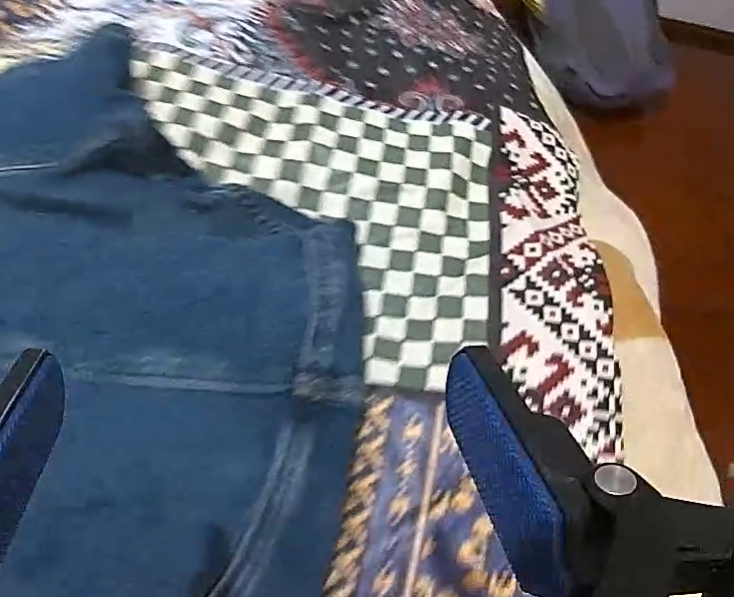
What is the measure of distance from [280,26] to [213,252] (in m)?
0.21

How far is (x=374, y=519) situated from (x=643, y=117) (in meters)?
1.35

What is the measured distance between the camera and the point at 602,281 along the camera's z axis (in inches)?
13.61

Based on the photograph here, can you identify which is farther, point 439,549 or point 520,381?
point 520,381

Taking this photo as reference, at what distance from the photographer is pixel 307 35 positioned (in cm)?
42.3

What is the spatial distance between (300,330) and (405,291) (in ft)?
0.23

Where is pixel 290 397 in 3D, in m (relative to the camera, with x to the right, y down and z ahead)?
(-0.034, 0.046, 0.282)

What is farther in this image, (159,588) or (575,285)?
(575,285)

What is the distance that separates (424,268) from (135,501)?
0.642ft

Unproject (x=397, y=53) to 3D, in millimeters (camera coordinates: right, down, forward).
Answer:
(27, -183, 441)

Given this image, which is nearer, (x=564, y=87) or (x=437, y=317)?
(x=437, y=317)

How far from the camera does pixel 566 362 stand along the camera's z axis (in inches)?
12.30

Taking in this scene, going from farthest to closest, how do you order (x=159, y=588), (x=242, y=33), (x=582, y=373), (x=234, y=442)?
(x=242, y=33) → (x=582, y=373) → (x=234, y=442) → (x=159, y=588)

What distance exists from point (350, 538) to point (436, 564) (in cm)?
4.1

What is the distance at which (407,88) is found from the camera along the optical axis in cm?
42.3

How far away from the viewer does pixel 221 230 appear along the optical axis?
0.31m

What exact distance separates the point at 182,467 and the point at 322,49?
30.7 centimetres

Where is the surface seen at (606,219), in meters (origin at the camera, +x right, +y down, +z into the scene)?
(0.220, -0.063, 0.531)

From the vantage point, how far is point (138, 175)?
1.017 ft

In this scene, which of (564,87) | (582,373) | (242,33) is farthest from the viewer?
(564,87)

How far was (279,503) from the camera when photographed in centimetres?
26.0

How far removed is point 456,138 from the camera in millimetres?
396

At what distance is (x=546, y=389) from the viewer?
0.998 feet
